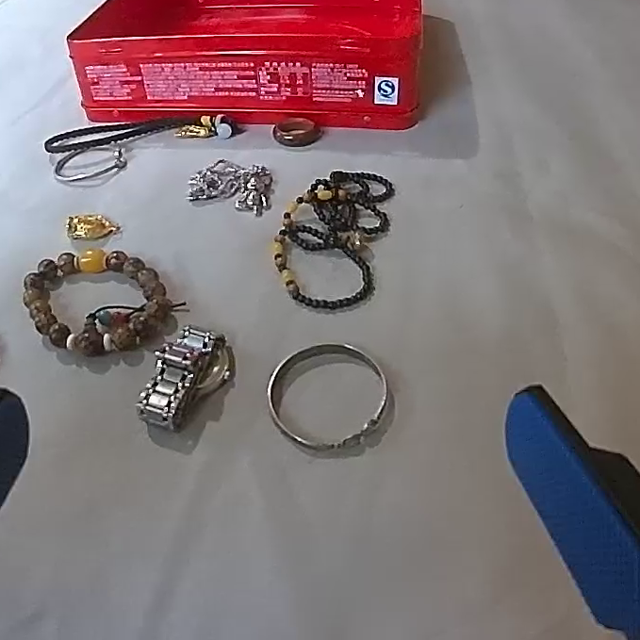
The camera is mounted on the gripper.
Prompt: Planning a pinch grasp: is the watch narrower than the 2 inches finger gap? (Y/N)
Response: Y

